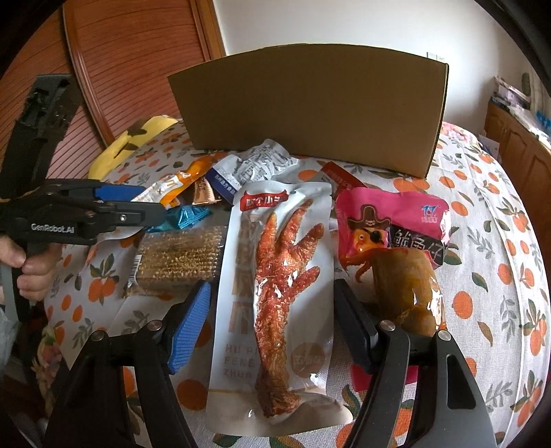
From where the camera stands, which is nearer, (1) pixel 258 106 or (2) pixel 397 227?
(2) pixel 397 227

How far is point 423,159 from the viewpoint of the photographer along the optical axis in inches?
6.27

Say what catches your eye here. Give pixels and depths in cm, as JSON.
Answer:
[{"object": "chicken-foot pouch", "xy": [276, 293], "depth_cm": 10.6}]

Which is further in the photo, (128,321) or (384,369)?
(128,321)

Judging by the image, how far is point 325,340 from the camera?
0.095m

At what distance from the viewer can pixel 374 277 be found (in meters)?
0.101

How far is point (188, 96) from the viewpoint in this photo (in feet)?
0.702

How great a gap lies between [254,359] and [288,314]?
1.19 inches

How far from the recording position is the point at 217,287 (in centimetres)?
12.1

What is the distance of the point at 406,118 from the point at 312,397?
0.212m

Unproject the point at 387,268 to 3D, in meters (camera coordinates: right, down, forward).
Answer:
(0.060, 0.021, 0.096)

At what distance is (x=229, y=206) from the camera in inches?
7.44

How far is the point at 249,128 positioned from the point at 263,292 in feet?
0.621

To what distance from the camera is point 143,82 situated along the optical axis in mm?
609

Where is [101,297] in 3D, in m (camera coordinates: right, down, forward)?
(-0.153, 0.063, 0.139)

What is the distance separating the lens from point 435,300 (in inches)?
2.96

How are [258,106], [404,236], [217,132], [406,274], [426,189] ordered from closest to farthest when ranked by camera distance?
[406,274]
[404,236]
[426,189]
[258,106]
[217,132]

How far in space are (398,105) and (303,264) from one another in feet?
0.509
